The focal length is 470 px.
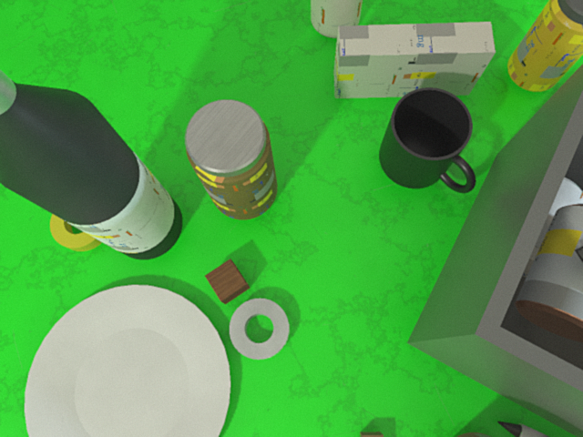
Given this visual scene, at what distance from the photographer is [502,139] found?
0.591 metres

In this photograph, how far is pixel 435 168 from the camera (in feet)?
1.693

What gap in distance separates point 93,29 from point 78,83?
0.280 feet

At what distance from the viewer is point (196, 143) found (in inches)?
17.13

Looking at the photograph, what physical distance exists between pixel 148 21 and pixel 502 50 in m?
0.483

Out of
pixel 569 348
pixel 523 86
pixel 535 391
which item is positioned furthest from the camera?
pixel 523 86

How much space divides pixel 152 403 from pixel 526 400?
381 millimetres

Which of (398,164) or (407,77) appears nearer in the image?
(398,164)

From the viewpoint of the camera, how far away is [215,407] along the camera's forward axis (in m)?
0.499

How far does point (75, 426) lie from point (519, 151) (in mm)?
543

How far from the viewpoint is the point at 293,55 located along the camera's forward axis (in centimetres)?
63.4

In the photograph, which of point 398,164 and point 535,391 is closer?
point 535,391

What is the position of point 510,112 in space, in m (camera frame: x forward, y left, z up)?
(0.601, -0.279, 0.135)

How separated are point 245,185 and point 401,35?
0.830 ft

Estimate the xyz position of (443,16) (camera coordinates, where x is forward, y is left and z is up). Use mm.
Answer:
(644, -207, 276)

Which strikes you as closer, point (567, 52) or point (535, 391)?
point (535, 391)

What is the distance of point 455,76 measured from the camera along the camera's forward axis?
22.31 inches

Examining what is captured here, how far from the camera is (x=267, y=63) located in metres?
0.632

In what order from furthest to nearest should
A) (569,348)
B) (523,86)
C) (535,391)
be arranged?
1. (523,86)
2. (569,348)
3. (535,391)

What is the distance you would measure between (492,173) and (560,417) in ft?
0.862

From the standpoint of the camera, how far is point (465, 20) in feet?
2.105

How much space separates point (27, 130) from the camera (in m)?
0.303

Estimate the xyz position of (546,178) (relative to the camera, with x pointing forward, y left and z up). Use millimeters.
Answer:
(344, -185, 29)
